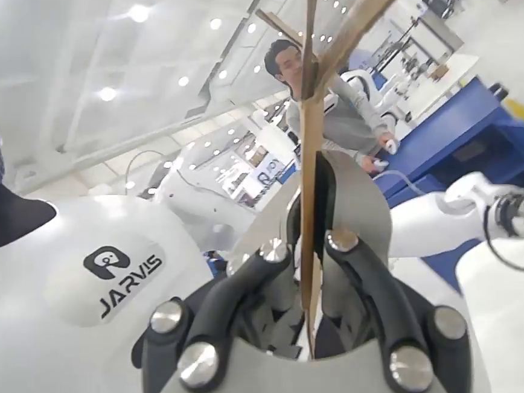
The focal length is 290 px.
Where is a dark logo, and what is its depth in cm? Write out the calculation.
Pixel: (107, 258)
Endpoints: (93, 273), (120, 251)
Size in the image = √((120 − 93)² + (273 − 251)²) = 35 px
Actual size ≈ 2.7 cm
Distance = focal length × actual size ÷ size in the image = 290 × 2.7 ÷ 35 = 22.4 cm
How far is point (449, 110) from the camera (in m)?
1.265
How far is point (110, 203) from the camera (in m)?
0.317
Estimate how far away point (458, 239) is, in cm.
47.7
